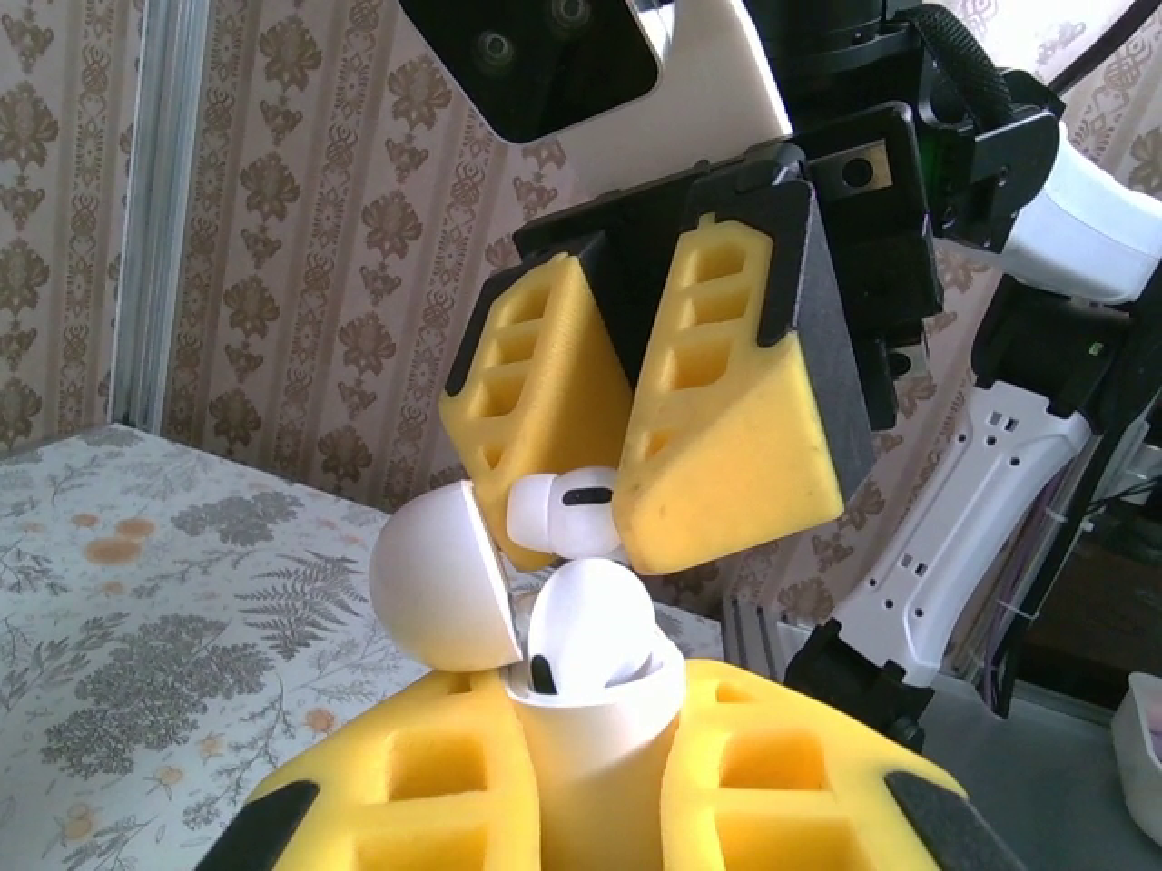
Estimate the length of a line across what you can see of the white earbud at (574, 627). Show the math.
True size ≈ 1.4 cm
Edge pixels: (529, 627), (654, 627)
Size in the image = 654 - 529 = 125 px
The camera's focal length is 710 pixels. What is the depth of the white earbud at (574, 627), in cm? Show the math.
Depth = focal length * true size / size in the image = 710 * 1.4 / 125 = 8.0 cm
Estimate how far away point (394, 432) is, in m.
0.816
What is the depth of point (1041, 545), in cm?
71.1
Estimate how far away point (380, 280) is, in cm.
77.1
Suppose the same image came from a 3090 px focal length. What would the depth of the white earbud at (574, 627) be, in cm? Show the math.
Depth = focal length * true size / size in the image = 3090 * 1.4 / 125 = 34.6 cm
